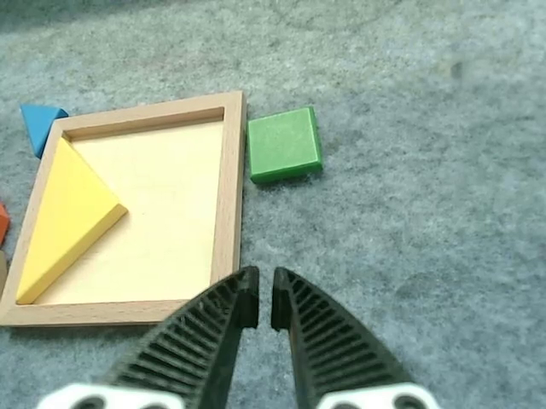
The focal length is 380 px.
[request] A person stands across from the camera looking straight at it. To that person, is the green square on the left or right side of the light-blue triangle at (38, 117)?
[reply] Left
[request] Pushing the light-blue triangle at (38, 117) rightward: does that bring it nearer the image centre?
[reply] Yes
[request] As the camera sees it, on which side, right or left, is the yellow triangle at (80, 208) free to be touched without a sideways swipe also catching the green square?
[reply] Left
